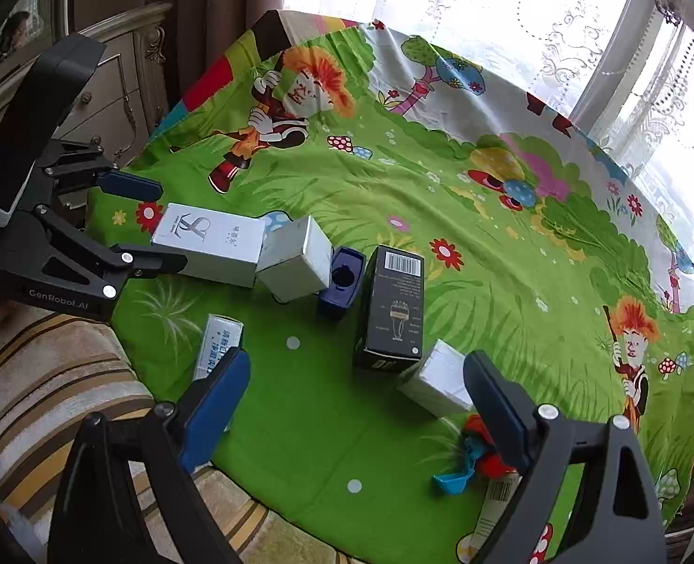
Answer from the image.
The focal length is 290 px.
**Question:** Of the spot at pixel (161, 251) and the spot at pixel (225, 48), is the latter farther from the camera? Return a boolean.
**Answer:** True

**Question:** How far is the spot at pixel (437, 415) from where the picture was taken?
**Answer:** 19.0 cm

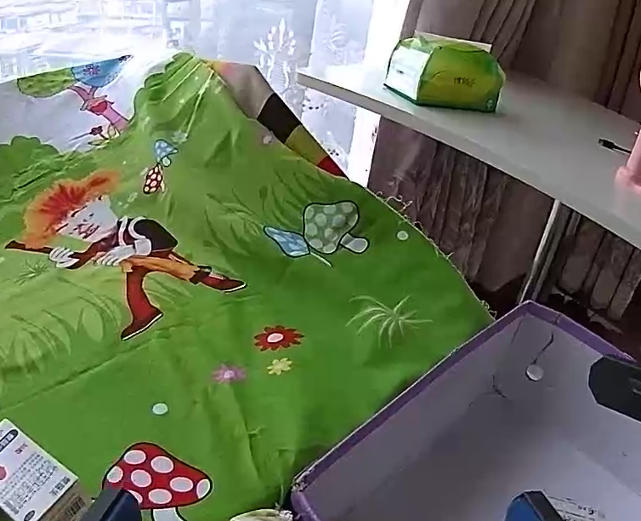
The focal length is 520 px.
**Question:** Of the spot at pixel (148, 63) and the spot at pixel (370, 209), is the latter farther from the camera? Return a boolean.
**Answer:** False

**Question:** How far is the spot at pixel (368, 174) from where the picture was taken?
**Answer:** 111.2 cm

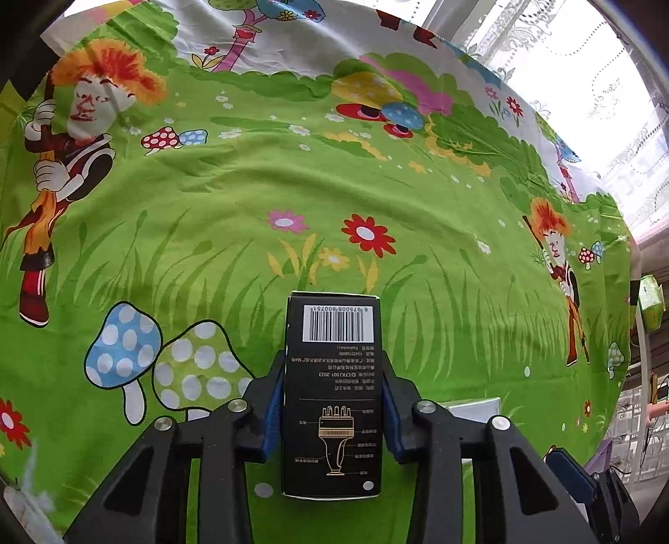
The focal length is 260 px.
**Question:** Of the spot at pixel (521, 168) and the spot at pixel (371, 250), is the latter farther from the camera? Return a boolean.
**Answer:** False

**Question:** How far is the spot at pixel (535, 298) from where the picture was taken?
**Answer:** 22.0 cm

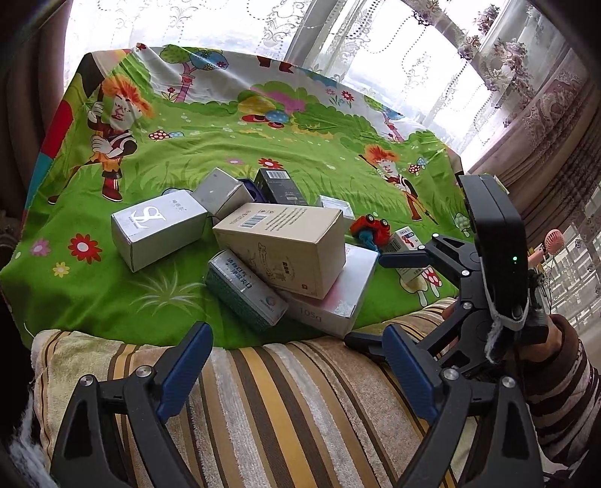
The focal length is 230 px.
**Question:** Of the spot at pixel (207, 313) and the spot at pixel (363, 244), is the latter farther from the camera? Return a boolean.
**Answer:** True

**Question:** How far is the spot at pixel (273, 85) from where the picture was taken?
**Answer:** 45.0 cm

